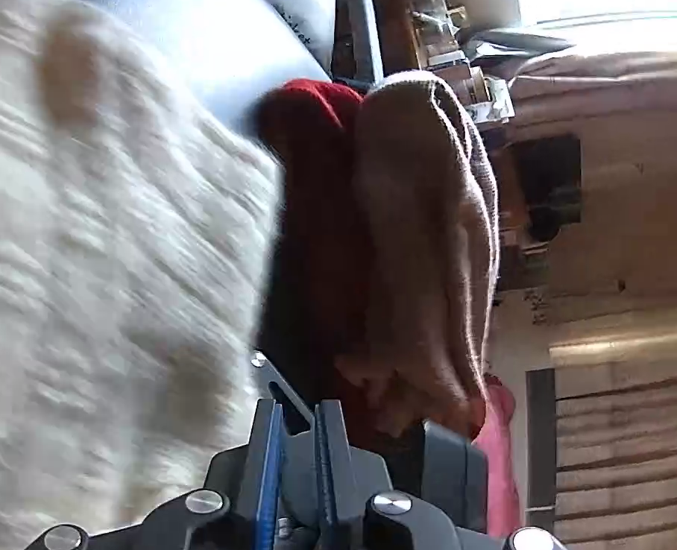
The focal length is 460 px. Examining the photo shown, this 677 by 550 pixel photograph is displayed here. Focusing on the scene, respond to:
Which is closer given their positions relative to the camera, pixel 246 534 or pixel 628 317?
pixel 246 534

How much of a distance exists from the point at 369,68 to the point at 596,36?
122.9 centimetres

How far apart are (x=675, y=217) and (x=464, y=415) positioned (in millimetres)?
3094

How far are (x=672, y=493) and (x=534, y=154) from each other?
8.093 feet

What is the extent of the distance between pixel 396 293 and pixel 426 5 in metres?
1.29

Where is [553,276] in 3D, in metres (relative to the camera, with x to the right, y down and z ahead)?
(1.505, 0.006, 2.979)

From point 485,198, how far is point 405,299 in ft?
0.39

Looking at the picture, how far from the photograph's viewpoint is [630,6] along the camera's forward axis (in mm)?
1308

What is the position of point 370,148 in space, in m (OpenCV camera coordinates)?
(0.028, -0.107, 0.381)

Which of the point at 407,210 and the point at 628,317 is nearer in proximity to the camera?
the point at 407,210

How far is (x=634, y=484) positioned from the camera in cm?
241.4

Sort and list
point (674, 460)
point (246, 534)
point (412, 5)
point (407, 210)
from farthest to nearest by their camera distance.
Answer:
point (674, 460), point (412, 5), point (407, 210), point (246, 534)

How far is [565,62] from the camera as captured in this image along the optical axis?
1478mm

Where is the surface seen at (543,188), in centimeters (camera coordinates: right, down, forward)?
(126.6, -53.6, 261.5)

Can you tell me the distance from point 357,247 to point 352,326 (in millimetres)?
69

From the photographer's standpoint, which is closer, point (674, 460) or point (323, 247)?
point (323, 247)

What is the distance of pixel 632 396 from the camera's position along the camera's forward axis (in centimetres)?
257.4

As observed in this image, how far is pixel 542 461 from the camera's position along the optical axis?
270.2cm

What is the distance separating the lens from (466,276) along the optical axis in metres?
0.37

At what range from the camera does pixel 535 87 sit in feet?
5.23

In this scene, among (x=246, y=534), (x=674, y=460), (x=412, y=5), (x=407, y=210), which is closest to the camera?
(x=246, y=534)

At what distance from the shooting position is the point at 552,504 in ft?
8.52

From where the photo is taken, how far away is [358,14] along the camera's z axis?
0.87 m
